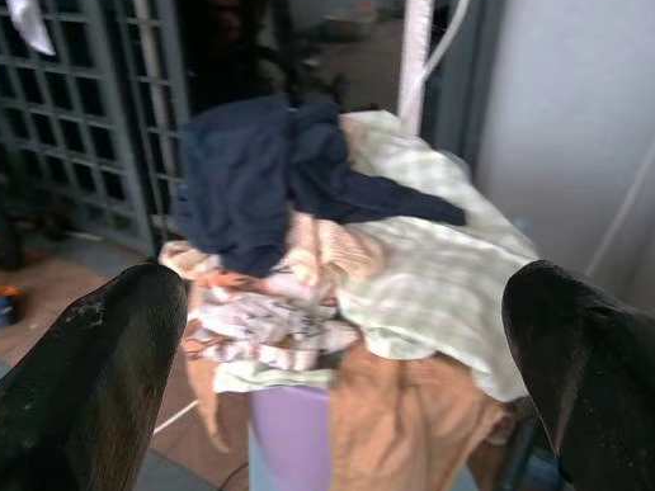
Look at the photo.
Operator: Estimate the distance between the camera and point (281, 152). (in centimetres) Roughly is fine. Reply in plain English.
Robot: Close to 48 cm.
Operator: Seen from the camera, which is farther off, point (71, 382) or point (405, 287)? Reply in plain English.
Robot: That would be point (405, 287).
Operator: Which is nearer to the camera, would you say: point (125, 70) or point (357, 218)? Reply in plain English.
Robot: point (357, 218)
Operator: In three-dimensional space, how far apart are point (125, 70) and point (316, 376), in centimetres? Roughly is fine. Reply in plain English.
Robot: Somewhere around 104 cm.
